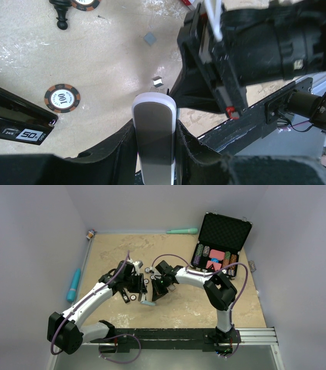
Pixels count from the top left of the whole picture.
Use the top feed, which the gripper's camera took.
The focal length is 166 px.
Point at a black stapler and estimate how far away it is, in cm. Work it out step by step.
Position in the image: (23, 125)
Endpoints: (11, 140), (29, 101)
Size in pixels = sqrt((29 - 11)^2 + (140 - 101)^2) = 43 px
Actual size ≈ 4.8 cm
Depth = focal length * actual size / size in pixels = 166 * 4.8 / 43 = 18.5 cm
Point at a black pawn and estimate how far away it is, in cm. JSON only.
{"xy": [61, 15], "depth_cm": 18.1}
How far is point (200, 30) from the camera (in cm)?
12.4
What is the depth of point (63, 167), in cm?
3.9
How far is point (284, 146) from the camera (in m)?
0.542
